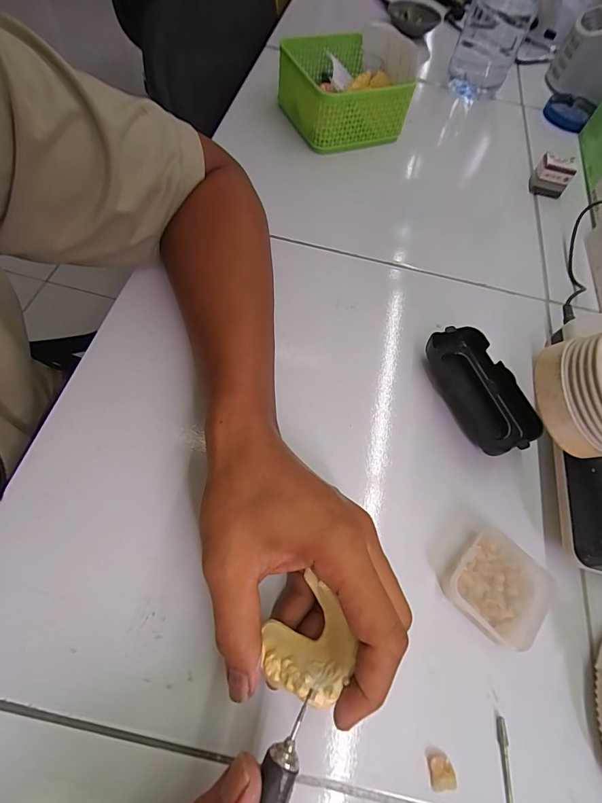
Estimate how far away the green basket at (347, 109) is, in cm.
47.5
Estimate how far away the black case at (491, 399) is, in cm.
31.8
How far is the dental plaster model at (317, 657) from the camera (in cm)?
20.1
